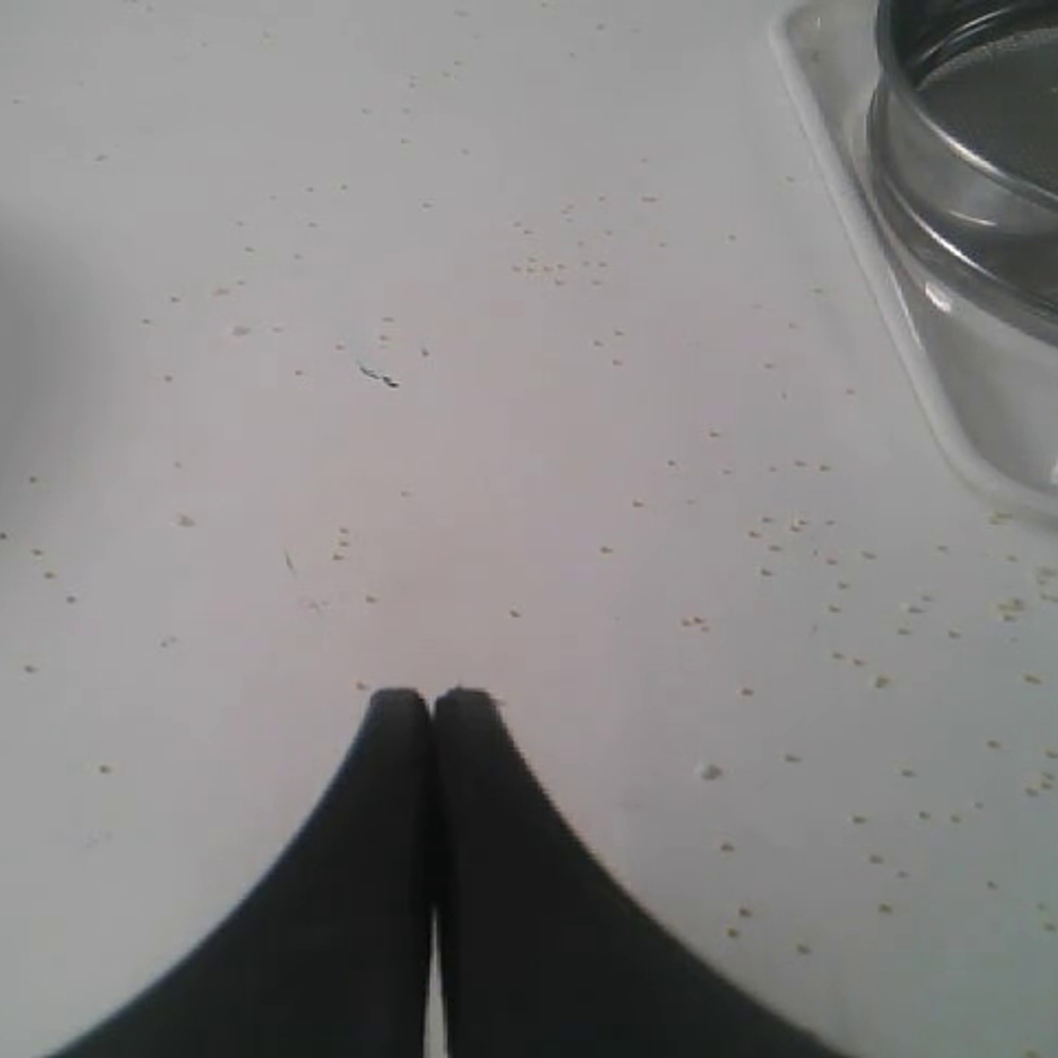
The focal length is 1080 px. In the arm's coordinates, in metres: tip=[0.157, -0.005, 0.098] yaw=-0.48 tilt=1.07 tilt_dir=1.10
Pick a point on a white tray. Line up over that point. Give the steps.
White tray: at (1023, 413)
Where the gripper would land: (438, 1046)
Gap right in the image ≈ 0.162 m
Gap up in the image ≈ 0.154 m
Image right, in the arm's axes = (cos(yaw), sin(yaw)) = (cos(-0.48), sin(-0.48)) = (0.887, -0.462)
Image up, in the arm's axes = (-sin(yaw), cos(yaw)) = (0.462, 0.887)
Move = gap right · image right + gap up · image up = 0.162 · (0.887, -0.462) + 0.154 · (0.462, 0.887) = (0.215, 0.062) m
Goal = tip + move = (0.157, -0.005) + (0.215, 0.062) = (0.372, 0.057) m
Distance to move = √(0.215² + 0.062²) = 0.224 m
Lined up already (within 0.02 m)? 0.224 ≥ 0.02, so no
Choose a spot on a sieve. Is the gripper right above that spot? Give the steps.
Sieve: at (999, 98)
Where the gripper would land: (438, 1046)
Gap right in the image ≈ 0.202 m
Gap up in the image ≈ 0.300 m
Image right, in the arm's axes = (cos(yaw), sin(yaw)) = (cos(-0.48), sin(-0.48)) = (0.887, -0.462)
Image up, in the arm's axes = (-sin(yaw), cos(yaw)) = (0.462, 0.887)
Move = gap right · image right + gap up · image up = 0.202 · (0.887, -0.462) + 0.300 · (0.462, 0.887) = (0.318, 0.173) m
Goal = tip + move = (0.157, -0.005) + (0.318, 0.173) = (0.475, 0.168) m
Distance to move = √(0.318² + 0.173²) = 0.362 m
Lined up (within 0.02 m)? 0.362 ≥ 0.02, so no
